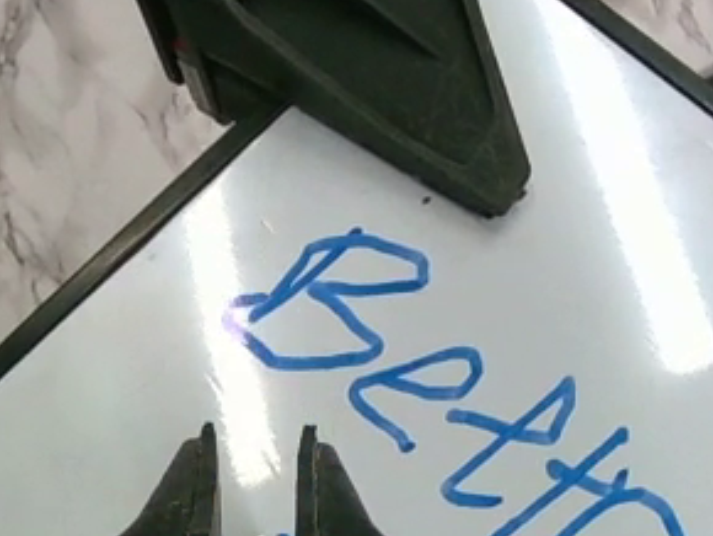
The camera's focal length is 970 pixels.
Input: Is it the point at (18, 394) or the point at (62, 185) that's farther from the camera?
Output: The point at (62, 185)
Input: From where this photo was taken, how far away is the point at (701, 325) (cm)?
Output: ~21.4 centimetres
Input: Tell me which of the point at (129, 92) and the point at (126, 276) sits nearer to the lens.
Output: The point at (126, 276)
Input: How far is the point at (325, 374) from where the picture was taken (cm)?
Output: ~20.8 centimetres
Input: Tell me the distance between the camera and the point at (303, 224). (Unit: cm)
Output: ~21.1 centimetres
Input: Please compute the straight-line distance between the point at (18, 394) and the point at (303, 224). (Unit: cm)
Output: ~7.0 centimetres
